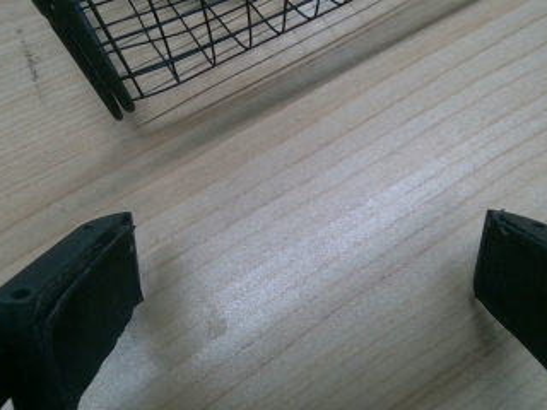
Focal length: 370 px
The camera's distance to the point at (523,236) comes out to 2.9 inches.
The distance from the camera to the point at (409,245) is 4.3 inches.
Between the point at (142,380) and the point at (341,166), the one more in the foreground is the point at (142,380).
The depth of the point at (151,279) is 4.4 inches.
